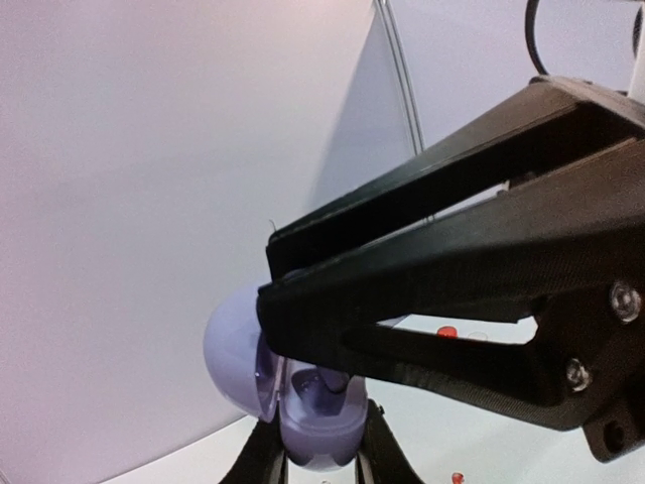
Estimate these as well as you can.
<question>With the point at [42, 125] as zero, what's the depth of the point at [449, 113]? Tell me briefly.</question>
<answer>My estimate is 44.5 cm.</answer>
<question>does the point at [127, 126] sit closer to the lens than the lilac charging case at [314, 411] does
(yes/no)</question>
<answer>no</answer>
<question>I'm wondering how far the lilac charging case at [314, 411] is from the point at [42, 125]. Tell me briefly.</question>
<answer>I get 58.1 cm.</answer>
<question>Please tell me whether the point at [196, 106] or the point at [530, 200] is farther from the camera. Tell me briefly.</question>
<answer>The point at [196, 106] is more distant.</answer>
<question>For my depth test, please say which of the point at [593, 305] and the point at [37, 219] is the farther object. Tell me briefly.</question>
<answer>I'd go with the point at [37, 219].</answer>
<question>Next, the distance between the point at [127, 126] and the point at [593, 305]. Tell me briefly.</question>
<answer>They're about 60.2 cm apart.</answer>
